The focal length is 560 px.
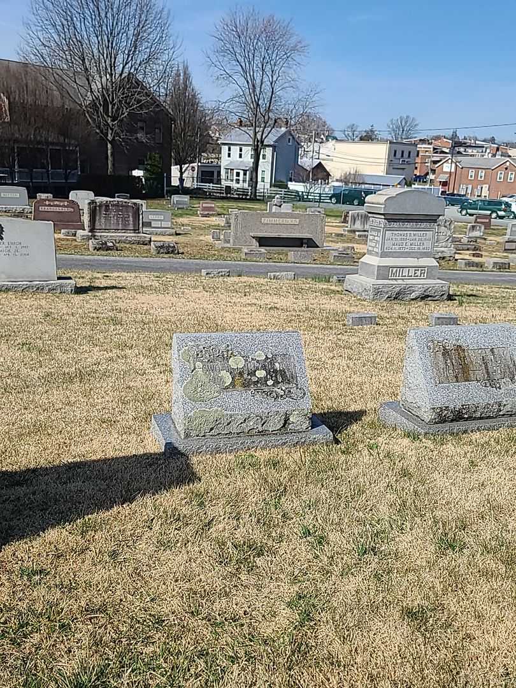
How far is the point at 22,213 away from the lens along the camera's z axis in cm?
2708

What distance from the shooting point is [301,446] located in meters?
4.63

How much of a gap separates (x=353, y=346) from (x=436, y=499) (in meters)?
4.15

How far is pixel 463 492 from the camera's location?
4.07m

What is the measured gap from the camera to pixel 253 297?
38.4ft

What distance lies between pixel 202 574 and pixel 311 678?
0.83 m

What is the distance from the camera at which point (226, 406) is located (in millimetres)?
4438

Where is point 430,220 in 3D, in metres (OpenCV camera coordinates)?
(3.66, -2.61, 11.94)

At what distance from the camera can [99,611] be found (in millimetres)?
2783

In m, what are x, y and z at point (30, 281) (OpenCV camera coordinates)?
(-4.27, -1.18, 10.59)

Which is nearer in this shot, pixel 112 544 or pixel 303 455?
pixel 112 544

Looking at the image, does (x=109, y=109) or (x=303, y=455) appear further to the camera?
(x=109, y=109)

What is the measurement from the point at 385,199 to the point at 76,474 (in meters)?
9.07

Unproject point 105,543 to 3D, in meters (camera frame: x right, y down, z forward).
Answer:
(-0.89, 1.16, 3.29)

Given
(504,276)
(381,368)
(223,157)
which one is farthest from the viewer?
(223,157)

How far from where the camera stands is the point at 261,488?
3.97m

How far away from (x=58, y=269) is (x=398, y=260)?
319 inches

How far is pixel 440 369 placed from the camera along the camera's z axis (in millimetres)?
4969

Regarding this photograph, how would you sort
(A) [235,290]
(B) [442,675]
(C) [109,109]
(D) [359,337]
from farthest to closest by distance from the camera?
(C) [109,109] > (A) [235,290] > (D) [359,337] > (B) [442,675]

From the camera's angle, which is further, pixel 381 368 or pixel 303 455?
pixel 381 368

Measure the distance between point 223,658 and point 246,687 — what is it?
0.60ft

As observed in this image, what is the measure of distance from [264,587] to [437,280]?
10598 millimetres

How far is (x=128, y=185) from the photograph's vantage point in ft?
137
